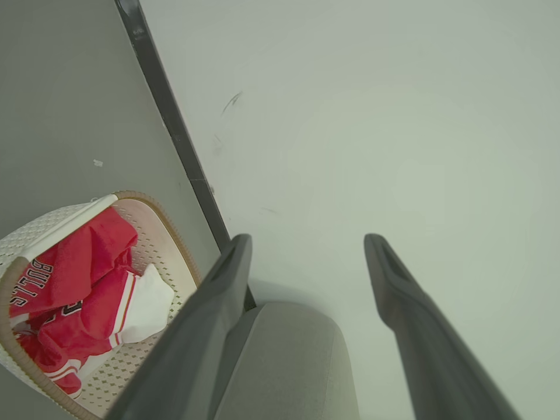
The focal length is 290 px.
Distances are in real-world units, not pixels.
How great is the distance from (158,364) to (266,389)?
643 mm

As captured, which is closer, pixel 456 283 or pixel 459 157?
pixel 459 157

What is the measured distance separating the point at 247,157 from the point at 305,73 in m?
0.221

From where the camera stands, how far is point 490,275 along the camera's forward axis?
23.32 inches

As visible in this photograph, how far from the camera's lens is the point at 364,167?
22.18 inches

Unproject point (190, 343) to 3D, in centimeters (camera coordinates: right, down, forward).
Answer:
(-2.1, 3.2, 7.2)

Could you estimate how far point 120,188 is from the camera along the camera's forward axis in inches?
21.72

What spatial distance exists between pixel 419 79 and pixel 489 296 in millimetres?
528

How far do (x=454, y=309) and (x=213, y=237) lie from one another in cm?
65.1

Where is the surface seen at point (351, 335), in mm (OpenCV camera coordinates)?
(216, 378, 852)

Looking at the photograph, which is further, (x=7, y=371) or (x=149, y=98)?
(x=149, y=98)

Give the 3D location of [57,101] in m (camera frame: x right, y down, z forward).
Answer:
(-0.333, -0.164, 0.453)

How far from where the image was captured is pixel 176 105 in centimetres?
63.0

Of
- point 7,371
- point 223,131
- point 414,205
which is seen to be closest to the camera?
point 7,371

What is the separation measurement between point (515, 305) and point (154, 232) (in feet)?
2.569

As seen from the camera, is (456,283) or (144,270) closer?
(144,270)

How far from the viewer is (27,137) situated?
41.7 centimetres

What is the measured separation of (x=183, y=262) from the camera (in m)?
0.485

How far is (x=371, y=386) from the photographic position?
0.976 metres

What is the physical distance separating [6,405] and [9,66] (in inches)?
17.24

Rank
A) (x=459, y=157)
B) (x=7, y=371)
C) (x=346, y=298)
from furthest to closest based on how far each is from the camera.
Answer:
(x=346, y=298)
(x=459, y=157)
(x=7, y=371)

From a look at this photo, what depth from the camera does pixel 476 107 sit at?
1.439 feet

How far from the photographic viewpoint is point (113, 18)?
1.771 ft
